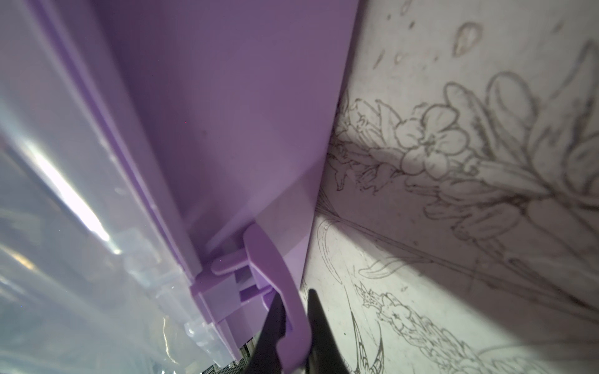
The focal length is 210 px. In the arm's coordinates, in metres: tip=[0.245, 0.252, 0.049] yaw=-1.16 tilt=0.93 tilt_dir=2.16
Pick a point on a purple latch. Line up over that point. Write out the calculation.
Purple latch: at (269, 277)
Spot straight below the gripper: (357, 254)
Offset right in the image ~ -0.006 m
Offset up in the image ~ 0.019 m, ignoring height (the point only appears below the landing spot because of the viewpoint)
Image right, in the arm's axes = (cos(yaw), sin(yaw)) = (cos(-1.16), sin(-1.16)) = (0.399, -0.917)
Image up, in the arm's axes = (-sin(yaw), cos(yaw)) = (0.917, 0.399)
Move = offset right * image right + offset up * image up = -0.006 * (0.399, -0.917) + 0.019 * (0.917, 0.399) = (0.015, 0.013) m
Target = tip + move = (0.245, 0.252) + (0.015, 0.013) = (0.260, 0.265) m
Length of the move = sqrt(0.015**2 + 0.013**2) = 0.01985 m
Lined up to begin with (within 0.02 m)? 0.01985 < 0.02, so yes
